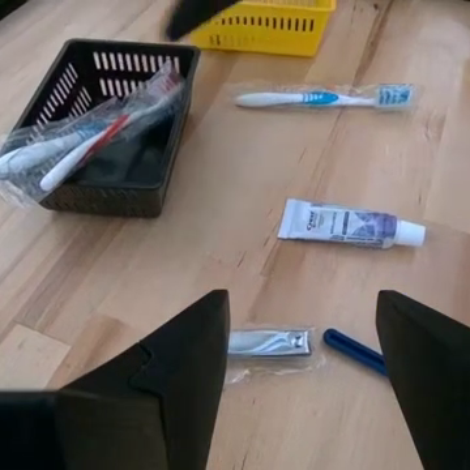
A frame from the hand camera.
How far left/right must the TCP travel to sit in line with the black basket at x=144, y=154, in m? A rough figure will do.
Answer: 0.11m left
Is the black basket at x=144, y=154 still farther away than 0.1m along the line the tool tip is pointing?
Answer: yes
